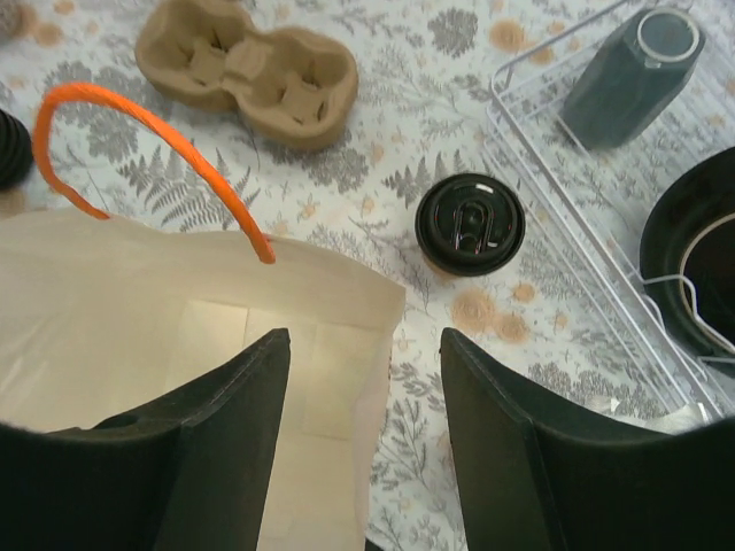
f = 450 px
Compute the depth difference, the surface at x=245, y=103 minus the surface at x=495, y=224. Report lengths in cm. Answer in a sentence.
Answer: Along the optical axis, the surface at x=245, y=103 lies beyond the surface at x=495, y=224 by 5.6 centimeters.
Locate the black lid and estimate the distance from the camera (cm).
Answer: x=470, y=223, 36.3 centimeters
